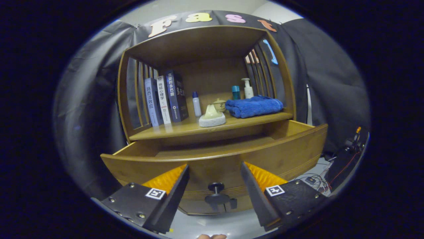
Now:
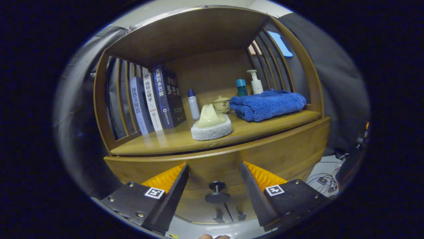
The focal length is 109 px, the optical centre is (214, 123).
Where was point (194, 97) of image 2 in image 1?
[197, 98]
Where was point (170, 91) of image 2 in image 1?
[178, 92]
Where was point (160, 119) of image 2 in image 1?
[169, 115]
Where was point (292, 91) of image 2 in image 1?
[274, 97]
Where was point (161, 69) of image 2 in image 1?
[172, 74]
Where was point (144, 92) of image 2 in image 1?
[157, 91]
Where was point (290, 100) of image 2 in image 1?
[268, 104]
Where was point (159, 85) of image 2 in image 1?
[171, 87]
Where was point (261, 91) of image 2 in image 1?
[251, 96]
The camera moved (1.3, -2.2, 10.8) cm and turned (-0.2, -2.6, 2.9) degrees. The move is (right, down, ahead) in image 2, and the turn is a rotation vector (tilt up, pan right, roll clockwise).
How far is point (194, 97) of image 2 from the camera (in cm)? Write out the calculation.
In image 1: (197, 98)
Lens distortion: too large to triangulate
Depth by eye ≈ 40.5 cm
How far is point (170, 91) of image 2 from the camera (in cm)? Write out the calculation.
In image 1: (178, 92)
Lens distortion: too large to triangulate
Depth by eye ≈ 37.2 cm
